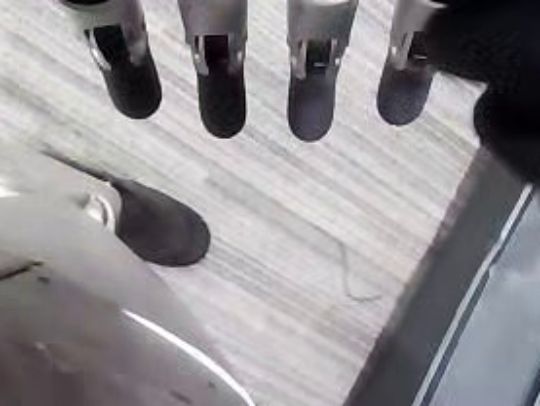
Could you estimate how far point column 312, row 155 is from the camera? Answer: Somewhere near 63.8 centimetres.
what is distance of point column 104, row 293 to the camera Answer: Looks like 16.9 centimetres.
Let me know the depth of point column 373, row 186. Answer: About 65.4 centimetres.
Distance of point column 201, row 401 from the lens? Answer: Approximately 13.2 centimetres.
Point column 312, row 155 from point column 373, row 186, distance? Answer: approx 7.7 centimetres
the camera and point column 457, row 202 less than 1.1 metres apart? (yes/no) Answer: Yes.
